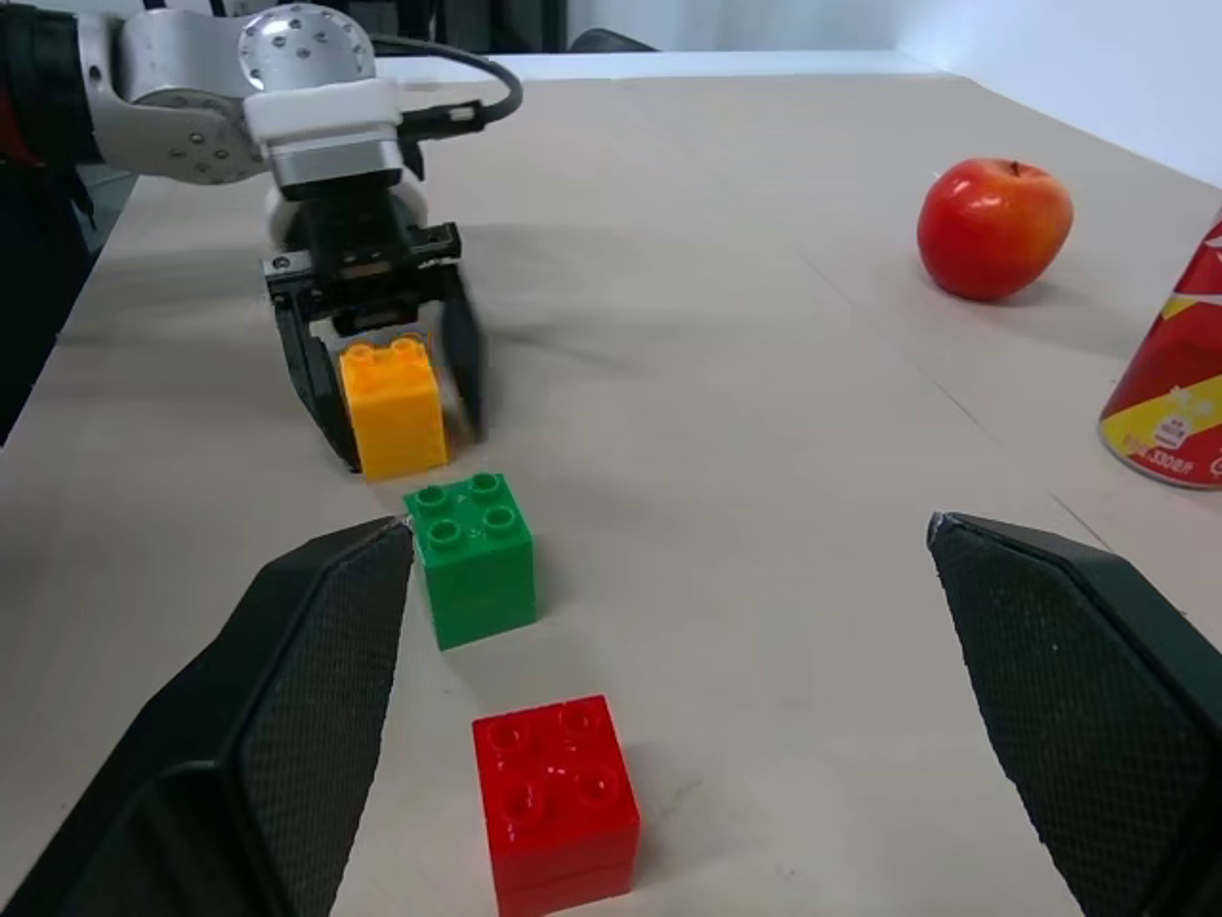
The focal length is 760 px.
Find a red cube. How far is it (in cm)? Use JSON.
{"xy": [554, 801], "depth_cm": 16.8}
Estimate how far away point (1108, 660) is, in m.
0.068
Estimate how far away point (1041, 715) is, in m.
0.078
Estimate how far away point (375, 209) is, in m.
0.294
